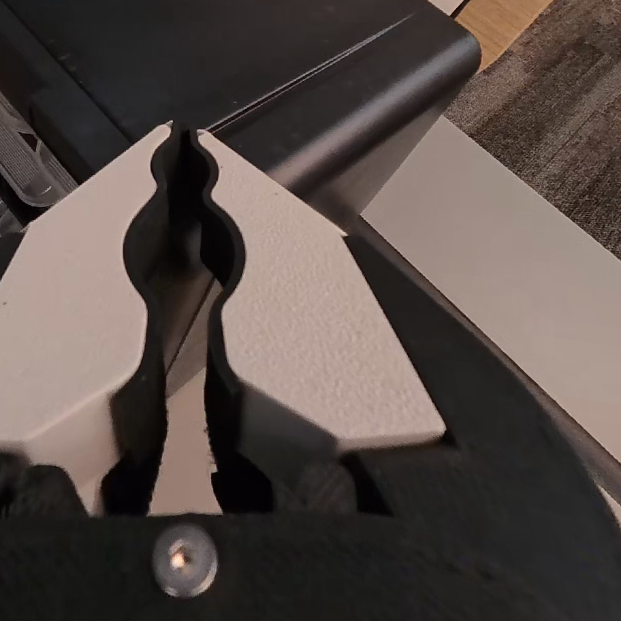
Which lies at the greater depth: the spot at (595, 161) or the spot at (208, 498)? spot at (595, 161)
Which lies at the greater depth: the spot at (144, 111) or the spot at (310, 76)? spot at (310, 76)
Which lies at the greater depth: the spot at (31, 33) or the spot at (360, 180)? spot at (360, 180)
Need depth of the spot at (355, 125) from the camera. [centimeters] 17.5
